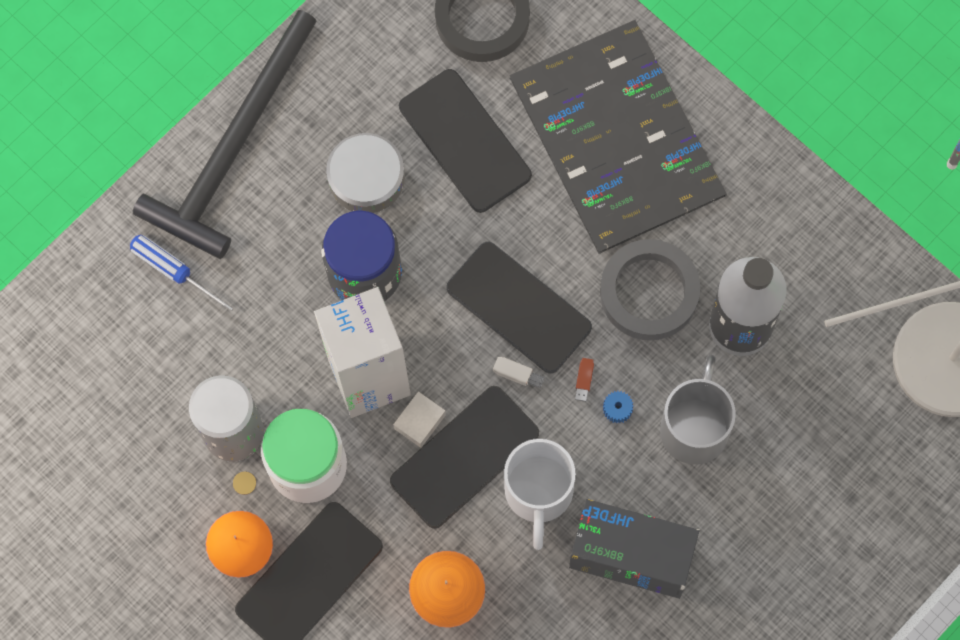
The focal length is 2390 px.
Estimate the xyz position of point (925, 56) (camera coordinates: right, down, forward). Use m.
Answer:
(0.659, -0.390, 3.539)

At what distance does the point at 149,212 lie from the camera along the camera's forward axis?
2.620 m

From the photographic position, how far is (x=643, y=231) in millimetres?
2623

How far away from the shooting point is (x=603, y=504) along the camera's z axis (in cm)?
247.1

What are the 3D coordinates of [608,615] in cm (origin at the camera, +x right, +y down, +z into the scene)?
(13.5, 31.1, 251.7)

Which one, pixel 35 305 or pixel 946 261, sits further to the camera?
pixel 946 261

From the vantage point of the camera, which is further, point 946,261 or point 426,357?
point 946,261

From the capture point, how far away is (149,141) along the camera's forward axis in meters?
3.520

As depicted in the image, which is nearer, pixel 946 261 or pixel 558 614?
pixel 558 614

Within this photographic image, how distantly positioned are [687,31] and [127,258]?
47.70 inches

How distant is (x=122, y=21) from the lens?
3.573 metres

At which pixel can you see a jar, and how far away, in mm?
(361, 255), 2519 mm

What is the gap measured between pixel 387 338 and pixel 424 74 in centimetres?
41.3

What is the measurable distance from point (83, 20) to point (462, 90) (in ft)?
3.564

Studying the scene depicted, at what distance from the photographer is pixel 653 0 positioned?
3.570 metres

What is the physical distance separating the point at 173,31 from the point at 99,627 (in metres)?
1.291

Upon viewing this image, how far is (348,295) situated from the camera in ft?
8.442

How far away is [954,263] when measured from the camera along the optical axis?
3.452m
